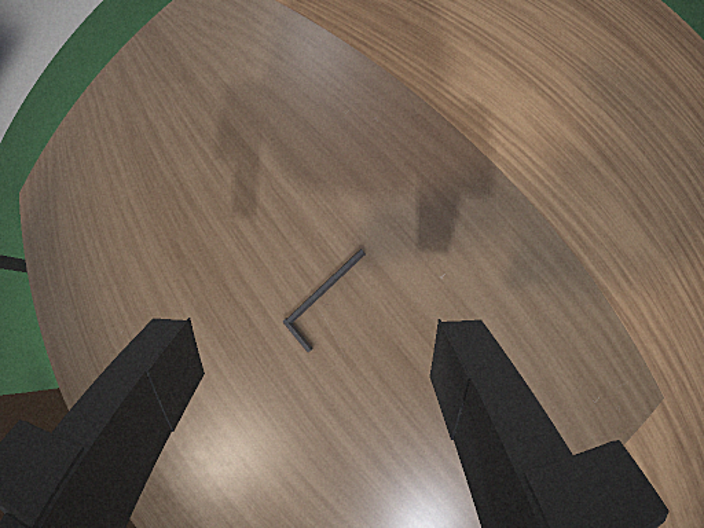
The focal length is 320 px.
sensor-to-hex key @ x=316, y=296 distance ... 14.4 cm
deeper of the spot at pixel x=362, y=472 and the spot at pixel x=270, y=30 ... the spot at pixel x=270, y=30
est. distance the spot at pixel x=55, y=344 to the hex key @ x=316, y=296 ... 24.5 cm
